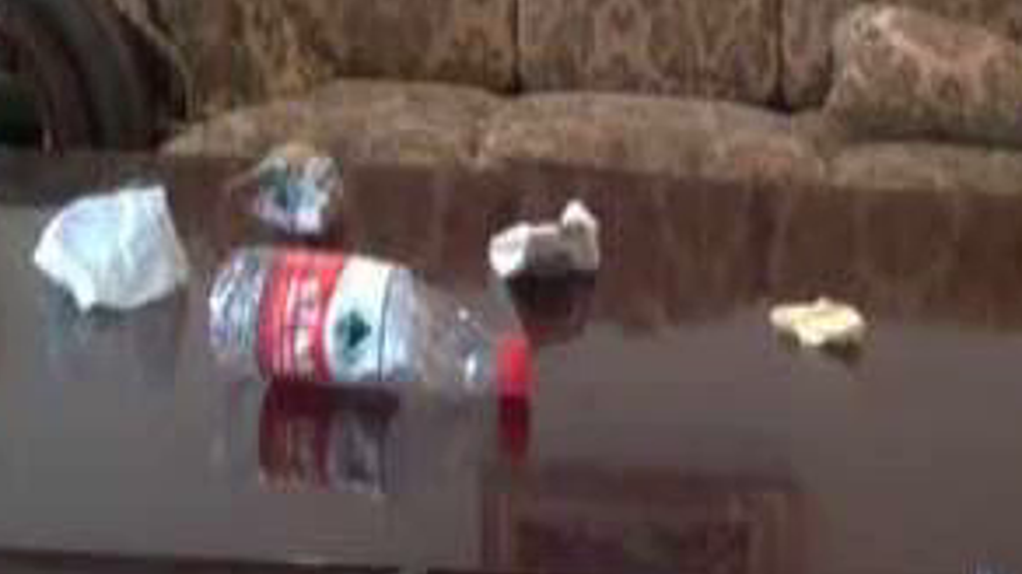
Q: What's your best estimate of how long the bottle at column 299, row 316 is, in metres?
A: around 0.212 metres
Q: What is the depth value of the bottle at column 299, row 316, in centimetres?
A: around 76.0 centimetres
